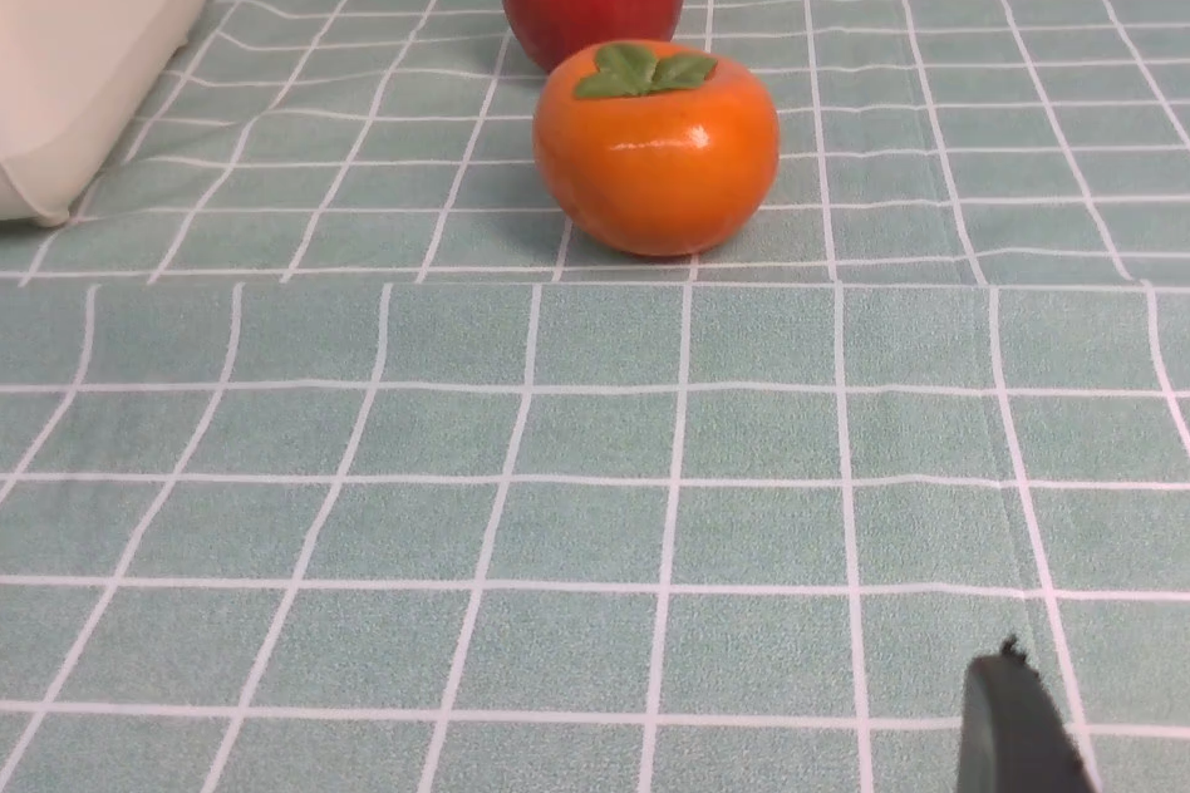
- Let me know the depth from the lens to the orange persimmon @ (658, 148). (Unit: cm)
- 36.3 centimetres
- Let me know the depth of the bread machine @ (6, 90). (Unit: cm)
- 38.4 centimetres
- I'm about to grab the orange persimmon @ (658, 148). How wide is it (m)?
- 0.083 metres
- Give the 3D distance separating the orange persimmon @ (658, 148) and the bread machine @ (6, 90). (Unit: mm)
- 222 millimetres
